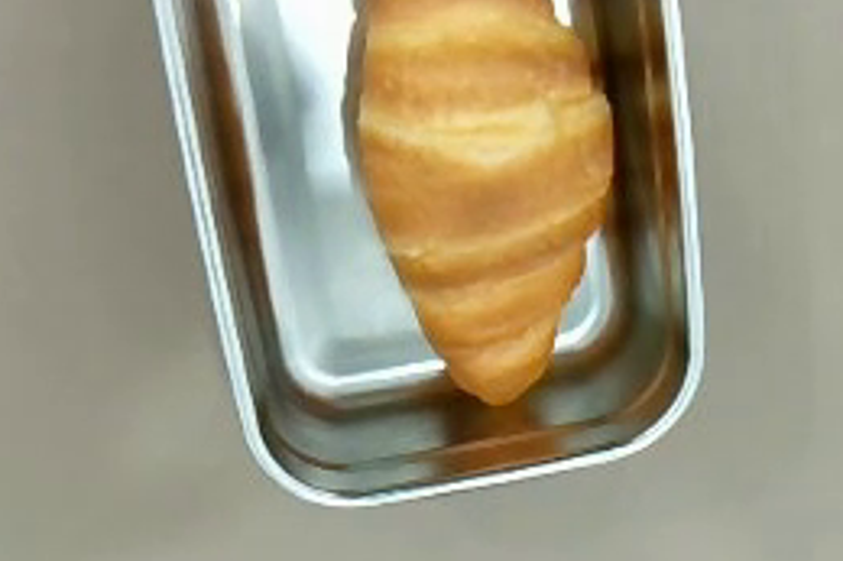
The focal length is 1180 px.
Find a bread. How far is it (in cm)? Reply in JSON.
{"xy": [481, 115], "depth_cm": 29.3}
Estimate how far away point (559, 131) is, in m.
0.30
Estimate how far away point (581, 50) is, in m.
0.30
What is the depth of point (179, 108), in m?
0.28
